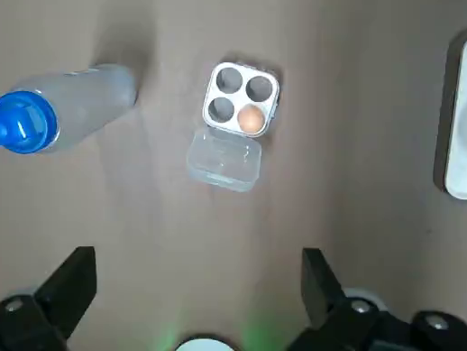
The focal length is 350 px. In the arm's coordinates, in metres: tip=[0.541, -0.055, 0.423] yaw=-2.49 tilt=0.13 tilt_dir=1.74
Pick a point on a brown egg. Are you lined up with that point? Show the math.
Brown egg: at (251, 116)
Going straight down, the gripper lands at: (233, 111)
Offset right in the picture: about 0.026 m
Offset up in the picture: about -0.005 m
Picture right, in the arm's axes = (cos(yaw), sin(yaw)) = (cos(-2.49), sin(-2.49)) = (-0.795, -0.606)
Picture up, in the arm's axes = (-sin(yaw), cos(yaw)) = (0.606, -0.795)
Move = offset right * picture right + offset up * picture up = 0.026 * (-0.795, -0.606) + (-0.005) * (0.606, -0.795) = (-0.024, -0.012) m
Goal = tip + move = (0.541, -0.055) + (-0.024, -0.012) = (0.517, -0.067) m
Length of the move = sqrt((-0.024)^2 + (-0.012)^2) = 0.027 m
Lined up (within 0.02 m)? 0.027 >= 0.02, so no
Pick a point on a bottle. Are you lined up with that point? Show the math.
Bottle: at (49, 112)
Going straight down, the gripper lands at: (233, 111)
Offset right in the picture: about -0.176 m
Offset up in the picture: about 0.031 m
Picture right, in the arm's axes = (cos(yaw), sin(yaw)) = (cos(-2.49), sin(-2.49)) = (-0.795, -0.606)
Picture up, in the arm's axes = (-sin(yaw), cos(yaw)) = (0.606, -0.795)
Move = offset right * picture right + offset up * picture up = -0.176 * (-0.795, -0.606) + 0.031 * (0.606, -0.795) = (0.159, 0.082) m
Goal = tip + move = (0.541, -0.055) + (0.159, 0.082) = (0.700, 0.027) m
Length of the move = sqrt(0.159^2 + 0.082^2) = 0.179 m
Lined up (within 0.02 m)? 0.179 >= 0.02, so no
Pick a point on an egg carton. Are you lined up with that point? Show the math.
Egg carton: at (237, 85)
Going straight down, the gripper lands at: (233, 111)
Offset right in the picture: about 0.006 m
Offset up in the picture: about 0.039 m
Picture right, in the arm's axes = (cos(yaw), sin(yaw)) = (cos(-2.49), sin(-2.49)) = (-0.795, -0.606)
Picture up, in the arm's axes = (-sin(yaw), cos(yaw)) = (0.606, -0.795)
Move = offset right * picture right + offset up * picture up = 0.006 * (-0.795, -0.606) + 0.039 * (0.606, -0.795) = (0.019, -0.035) m
Goal = tip + move = (0.541, -0.055) + (0.019, -0.035) = (0.560, -0.090) m
Length of the move = sqrt(0.019^2 + (-0.035)^2) = 0.040 m
Lined up (within 0.02 m)? 0.040 >= 0.02, so no
